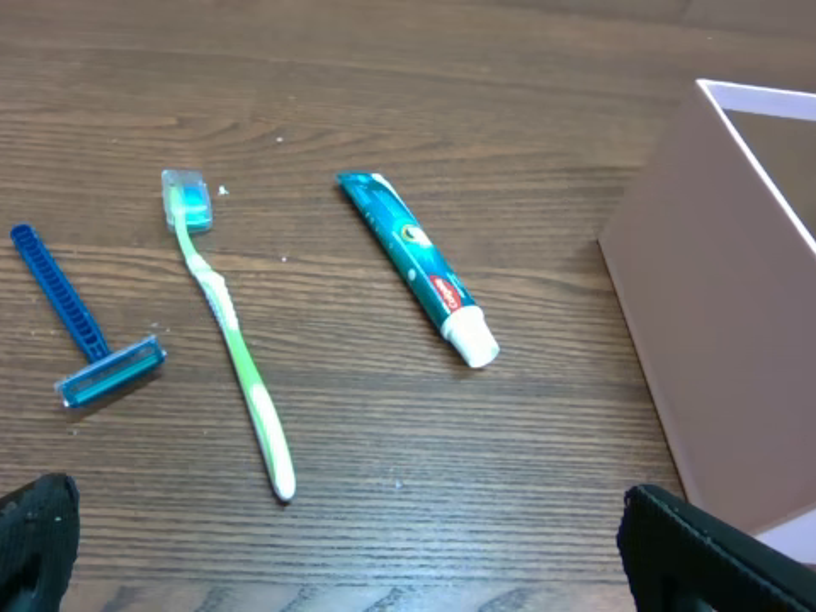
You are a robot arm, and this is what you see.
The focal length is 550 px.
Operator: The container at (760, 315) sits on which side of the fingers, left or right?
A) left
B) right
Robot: B) right
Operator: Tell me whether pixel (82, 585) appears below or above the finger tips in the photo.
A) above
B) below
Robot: B) below
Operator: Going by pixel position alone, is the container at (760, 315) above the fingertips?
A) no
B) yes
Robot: B) yes
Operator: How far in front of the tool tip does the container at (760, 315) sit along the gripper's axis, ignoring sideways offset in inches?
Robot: 4 inches
